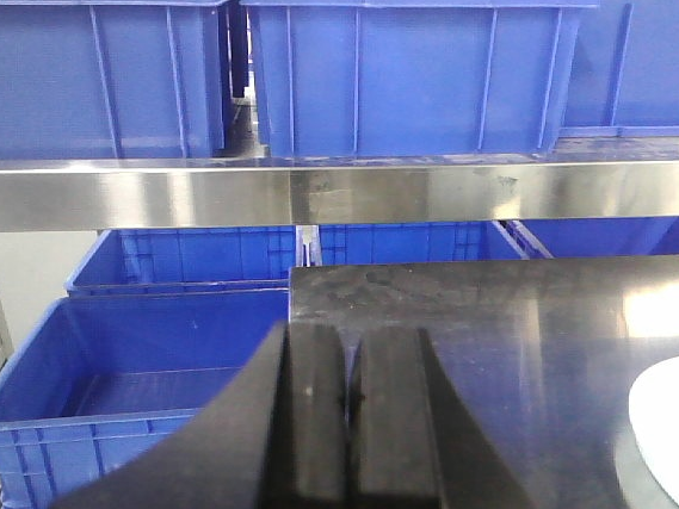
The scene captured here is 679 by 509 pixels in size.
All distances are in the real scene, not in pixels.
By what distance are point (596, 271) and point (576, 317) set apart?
0.10m

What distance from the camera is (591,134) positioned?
2.237ft

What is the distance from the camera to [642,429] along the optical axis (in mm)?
331

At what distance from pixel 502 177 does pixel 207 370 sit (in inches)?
31.50

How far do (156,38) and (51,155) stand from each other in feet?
0.51

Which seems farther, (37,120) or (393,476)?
(37,120)

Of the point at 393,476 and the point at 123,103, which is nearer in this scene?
the point at 393,476

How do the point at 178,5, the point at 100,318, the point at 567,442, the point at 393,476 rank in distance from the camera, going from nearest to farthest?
1. the point at 393,476
2. the point at 567,442
3. the point at 178,5
4. the point at 100,318

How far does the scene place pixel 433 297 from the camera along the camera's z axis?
53.5cm

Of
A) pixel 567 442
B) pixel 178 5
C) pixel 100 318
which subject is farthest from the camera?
pixel 100 318

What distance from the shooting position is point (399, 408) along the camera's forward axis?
0.09 meters

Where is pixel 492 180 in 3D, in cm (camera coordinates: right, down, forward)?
(14.8, -7.2, 57.0)

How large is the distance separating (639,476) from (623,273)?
0.903 feet

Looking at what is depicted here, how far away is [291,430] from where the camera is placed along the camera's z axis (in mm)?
88

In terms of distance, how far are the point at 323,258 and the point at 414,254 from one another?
8.99 inches

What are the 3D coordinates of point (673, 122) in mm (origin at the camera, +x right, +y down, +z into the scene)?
(388, -154, 688)

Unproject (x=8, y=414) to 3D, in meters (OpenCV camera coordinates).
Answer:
(-0.479, 0.232, 0.864)

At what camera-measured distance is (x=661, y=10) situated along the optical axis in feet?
2.10

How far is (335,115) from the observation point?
574mm

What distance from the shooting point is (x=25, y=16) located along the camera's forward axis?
0.51 m

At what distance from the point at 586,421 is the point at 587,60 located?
43.9 centimetres

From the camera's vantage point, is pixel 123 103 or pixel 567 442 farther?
pixel 123 103

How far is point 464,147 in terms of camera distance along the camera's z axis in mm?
606
